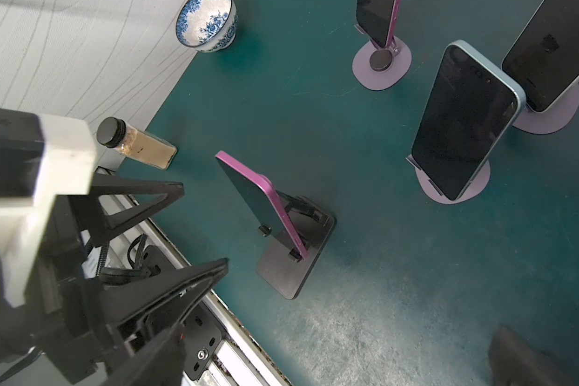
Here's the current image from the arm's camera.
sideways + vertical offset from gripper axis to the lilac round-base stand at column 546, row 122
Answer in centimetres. 24.6 centimetres right; 3.1 centimetres down
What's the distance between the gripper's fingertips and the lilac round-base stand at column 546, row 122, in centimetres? 38.0 centimetres
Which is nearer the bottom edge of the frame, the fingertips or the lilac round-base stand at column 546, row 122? The fingertips
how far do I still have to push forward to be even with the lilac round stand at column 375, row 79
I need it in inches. 15.9 inches
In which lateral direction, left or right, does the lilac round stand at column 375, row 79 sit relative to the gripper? Right
